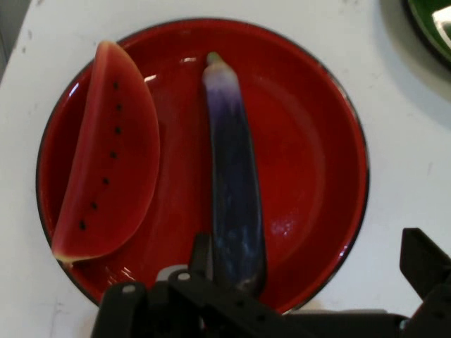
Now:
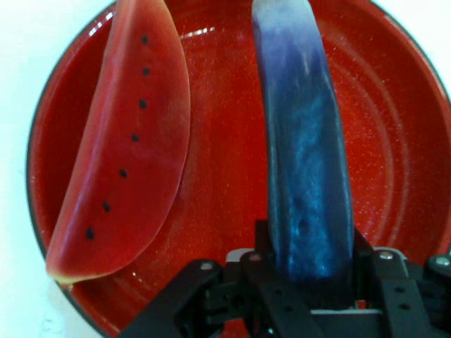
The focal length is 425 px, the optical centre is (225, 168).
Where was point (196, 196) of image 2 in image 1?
[168, 199]
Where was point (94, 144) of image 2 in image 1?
[82, 161]
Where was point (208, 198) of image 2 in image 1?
[177, 200]
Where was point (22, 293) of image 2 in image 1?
[38, 283]
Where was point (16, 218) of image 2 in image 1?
[31, 226]
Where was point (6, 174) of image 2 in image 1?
[21, 193]
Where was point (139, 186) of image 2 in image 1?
[119, 191]
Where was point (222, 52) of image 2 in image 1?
[182, 87]
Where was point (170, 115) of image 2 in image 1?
[141, 138]
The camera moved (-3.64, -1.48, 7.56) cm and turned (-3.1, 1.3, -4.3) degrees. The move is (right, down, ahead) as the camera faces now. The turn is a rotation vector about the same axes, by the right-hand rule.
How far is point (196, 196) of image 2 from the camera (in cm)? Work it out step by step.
In image 1: (168, 199)
Lens distortion: small
With the camera's turn undone = (168, 199) rotated by (3.1, -1.3, 4.3) degrees = (157, 171)
Disparity in x = 157 - 196 = -39 px
Pixels from centre = 157 - 225 = -68 px
Depth = (focal length * move right - pixels from centre * move ahead) / disparity = (425 * (-3.64) - (-68) * 7.56) / (-39) = (-1547 - (-514.08)) / (-39) = -1032.92 / (-39) = 26.5 cm
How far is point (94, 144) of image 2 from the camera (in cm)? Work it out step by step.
In image 1: (82, 161)
Lens distortion: small
With the camera's turn undone = (82, 161) rotated by (3.1, -1.3, 4.3) degrees = (73, 127)
Disparity in x = 73 - 94 = -21 px
Pixels from centre = 73 - 225 = -152 px
Depth = (focal length * move right - pixels from centre * move ahead) / disparity = (425 * (-3.64) - (-152) * 7.56) / (-21) = (-1547 - (-1149.12)) / (-21) = -397.88 / (-21) = 18.9 cm
